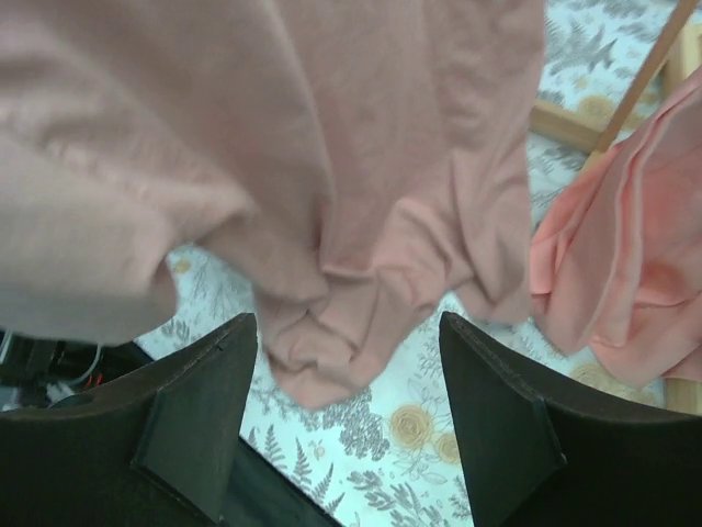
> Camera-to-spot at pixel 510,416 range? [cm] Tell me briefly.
Approximately 8.4 cm.
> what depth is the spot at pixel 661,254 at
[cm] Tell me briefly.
Somewhere near 35.0 cm.
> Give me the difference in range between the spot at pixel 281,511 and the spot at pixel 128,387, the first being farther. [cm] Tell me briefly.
It's 32.5 cm farther away.
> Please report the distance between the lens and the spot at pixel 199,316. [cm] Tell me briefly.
About 49.2 cm.
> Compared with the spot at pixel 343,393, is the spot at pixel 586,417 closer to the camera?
yes
